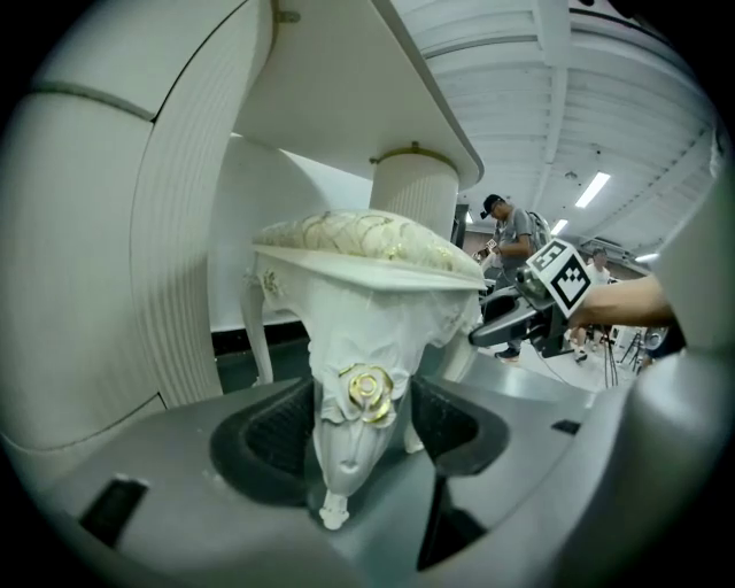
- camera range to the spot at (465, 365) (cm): 22.4
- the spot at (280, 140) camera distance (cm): 39.5
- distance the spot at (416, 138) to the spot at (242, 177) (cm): 51.5
